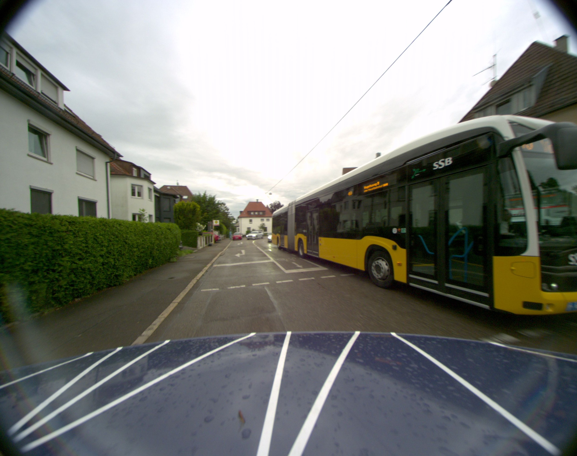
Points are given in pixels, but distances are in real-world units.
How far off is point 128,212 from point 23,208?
13.2 m

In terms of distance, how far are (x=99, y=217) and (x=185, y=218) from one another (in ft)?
21.2

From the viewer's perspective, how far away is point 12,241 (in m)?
3.34

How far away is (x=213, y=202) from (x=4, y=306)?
38.0 meters

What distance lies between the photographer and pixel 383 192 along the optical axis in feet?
15.4

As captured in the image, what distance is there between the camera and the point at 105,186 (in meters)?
14.3

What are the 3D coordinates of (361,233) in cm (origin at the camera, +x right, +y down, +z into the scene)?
(198, 10, 562)

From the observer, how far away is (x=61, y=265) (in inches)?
163

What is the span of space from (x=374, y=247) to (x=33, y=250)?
680cm

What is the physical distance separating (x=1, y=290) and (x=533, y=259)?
26.2ft

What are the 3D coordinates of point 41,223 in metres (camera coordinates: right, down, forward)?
(-4.88, -0.12, 3.99)

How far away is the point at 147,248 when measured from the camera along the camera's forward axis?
7582mm

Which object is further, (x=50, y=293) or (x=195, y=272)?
(x=195, y=272)

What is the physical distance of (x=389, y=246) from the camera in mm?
4492

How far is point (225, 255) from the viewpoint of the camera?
15062 millimetres

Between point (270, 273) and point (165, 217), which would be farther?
point (165, 217)

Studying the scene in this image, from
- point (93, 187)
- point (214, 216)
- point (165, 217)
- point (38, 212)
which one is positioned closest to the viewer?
point (38, 212)

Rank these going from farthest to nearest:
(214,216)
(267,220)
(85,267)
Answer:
1. (267,220)
2. (214,216)
3. (85,267)

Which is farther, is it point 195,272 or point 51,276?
point 195,272

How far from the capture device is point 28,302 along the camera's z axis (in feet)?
12.0

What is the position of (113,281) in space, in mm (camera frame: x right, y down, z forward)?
(-5158, 1496, 5939)

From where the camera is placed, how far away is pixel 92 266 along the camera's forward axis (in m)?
4.91

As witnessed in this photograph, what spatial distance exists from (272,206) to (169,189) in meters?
39.1
